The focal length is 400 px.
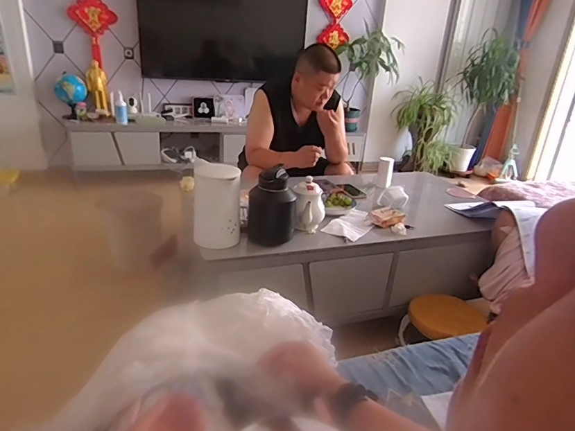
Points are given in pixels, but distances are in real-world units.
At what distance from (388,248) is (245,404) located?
2.936ft

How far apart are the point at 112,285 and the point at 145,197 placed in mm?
428

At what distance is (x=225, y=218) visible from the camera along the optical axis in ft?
3.944

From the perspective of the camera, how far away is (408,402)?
76.6 cm

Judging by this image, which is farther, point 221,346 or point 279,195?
point 279,195

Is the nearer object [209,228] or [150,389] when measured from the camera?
[150,389]

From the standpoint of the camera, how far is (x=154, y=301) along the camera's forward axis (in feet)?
5.224

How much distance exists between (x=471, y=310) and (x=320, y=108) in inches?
42.29

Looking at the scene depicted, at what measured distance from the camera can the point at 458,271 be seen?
1489mm

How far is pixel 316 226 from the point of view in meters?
1.396

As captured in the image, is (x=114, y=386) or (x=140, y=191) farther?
(x=140, y=191)

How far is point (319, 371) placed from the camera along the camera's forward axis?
0.628 metres

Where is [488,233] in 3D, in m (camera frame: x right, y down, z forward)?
(0.731, 0.067, 1.458)

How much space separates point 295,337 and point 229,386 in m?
0.145

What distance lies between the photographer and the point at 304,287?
1303 millimetres

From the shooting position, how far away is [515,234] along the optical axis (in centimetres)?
135.6

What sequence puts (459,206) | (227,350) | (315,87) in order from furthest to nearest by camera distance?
(315,87), (459,206), (227,350)

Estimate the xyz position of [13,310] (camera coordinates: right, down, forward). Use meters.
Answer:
(-1.098, 0.382, 1.610)

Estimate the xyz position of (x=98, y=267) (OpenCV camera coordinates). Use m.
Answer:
(-0.821, 0.227, 1.741)

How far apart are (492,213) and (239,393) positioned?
4.092 ft

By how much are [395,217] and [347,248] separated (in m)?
0.246

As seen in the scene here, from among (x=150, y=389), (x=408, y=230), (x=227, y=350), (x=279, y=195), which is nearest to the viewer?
(x=150, y=389)

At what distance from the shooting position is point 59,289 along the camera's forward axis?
5.515 feet
